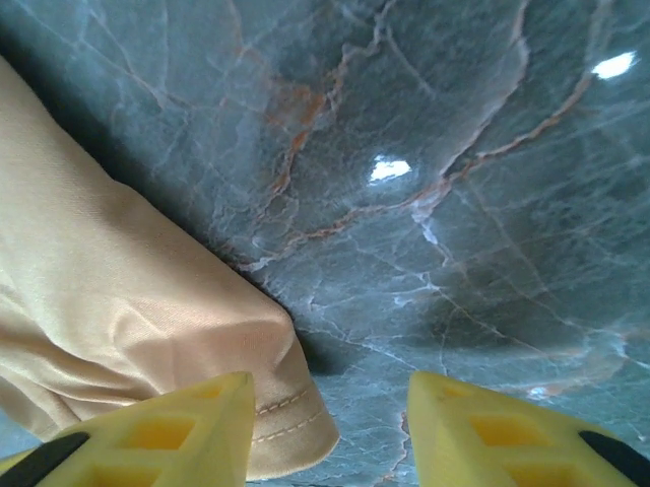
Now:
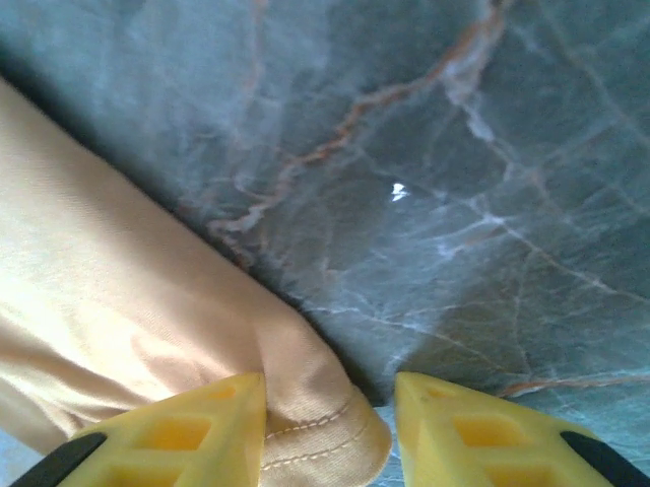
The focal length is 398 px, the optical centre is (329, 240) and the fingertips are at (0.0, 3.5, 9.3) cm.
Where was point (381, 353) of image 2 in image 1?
[343, 362]
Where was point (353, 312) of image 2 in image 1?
[326, 333]
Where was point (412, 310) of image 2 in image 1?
[370, 336]
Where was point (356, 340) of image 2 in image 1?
[325, 352]
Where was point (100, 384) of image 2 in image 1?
[88, 367]
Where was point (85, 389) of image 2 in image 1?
[73, 370]
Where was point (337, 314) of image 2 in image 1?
[313, 333]
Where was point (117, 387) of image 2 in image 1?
[104, 370]
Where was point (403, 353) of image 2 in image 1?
[359, 363]
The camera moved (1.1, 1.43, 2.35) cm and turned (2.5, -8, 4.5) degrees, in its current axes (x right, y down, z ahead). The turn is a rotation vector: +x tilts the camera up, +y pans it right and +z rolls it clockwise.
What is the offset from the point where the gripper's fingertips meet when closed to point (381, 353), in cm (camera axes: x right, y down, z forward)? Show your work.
Same point in image 1: (343, 362)
Lens distortion: small
With the camera's turn undone = (343, 362) rotated by (-2.5, 8, -4.5) degrees = (410, 380)
Parallax in x = 410 - 381 = 29 px
Pixels from centre = 410 - 329 = 81 px
Depth = (focal length * move right - pixels from centre * move ahead) / parallax = (398 * 1.1 - 81 * 2.35) / 29 = (437.8 - 190.35) / 29 = 247.45 / 29 = 8.5 cm
Right of the camera = (x - centre x) * depth / focal length = (381 - 329) * 8.5 / 398 = 1.1 cm
Down from the camera = (y - centre y) * depth / focal length = (353 - 240) * 8.5 / 398 = 2.4 cm
From the fingertips = (right, down, depth) - fingertips = (1.1, 2.4, 8.5) - (0.0, 3.5, 9.3) = (1.1, -1.1, -0.8) cm
Between the fingers? maybe
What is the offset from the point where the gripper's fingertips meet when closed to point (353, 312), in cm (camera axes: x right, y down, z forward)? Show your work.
Same point in image 1: (326, 333)
Lens distortion: small
With the camera's turn undone = (326, 333) rotated by (-2.5, 8, -4.5) degrees = (390, 350)
Parallax in y = 350 - 312 = 38 px
Pixels from centre = 350 - 240 = 110 px
Depth = (focal length * move down - pixels from centre * move ahead) / parallax = (398 * 1.43 - 110 * 2.35) / 38 = (569.14 - 258.5) / 38 = 310.64 / 38 = 8.2 cm
Right of the camera = (x - centre x) * depth / focal length = (353 - 329) * 8.2 / 398 = 0.5 cm
Down from the camera = (y - centre y) * depth / focal length = (312 - 240) * 8.2 / 398 = 1.5 cm
From the fingertips = (right, down, depth) - fingertips = (0.5, 1.5, 8.2) - (0.0, 3.5, 9.3) = (0.5, -2.0, -1.1) cm
Between the fingers? no
